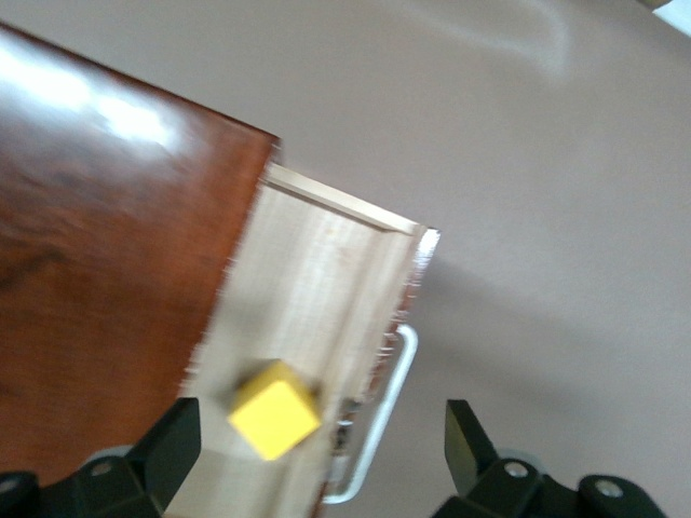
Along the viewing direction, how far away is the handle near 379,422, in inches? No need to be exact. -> I'd estimate 14 inches.
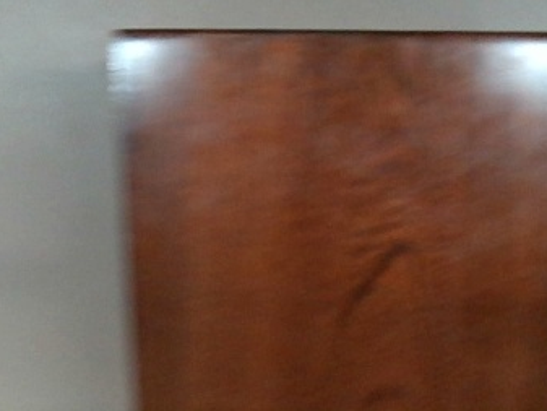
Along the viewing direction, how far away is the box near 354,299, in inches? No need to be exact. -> I'd estimate 14 inches.
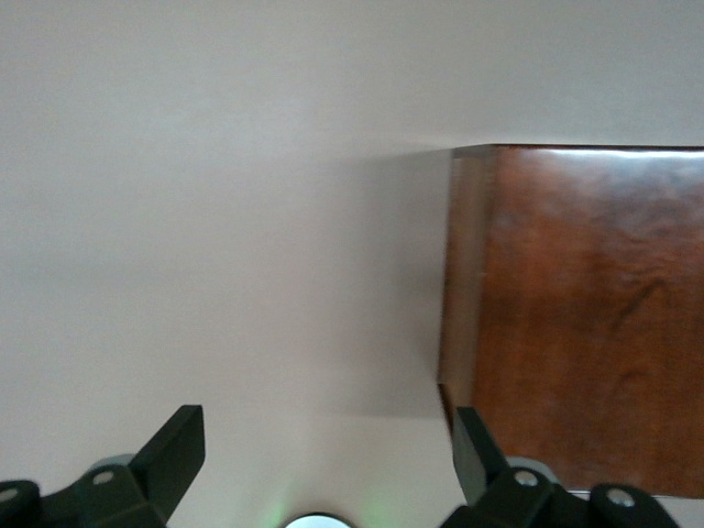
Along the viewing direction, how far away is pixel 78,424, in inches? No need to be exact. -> I'd estimate 28 inches.
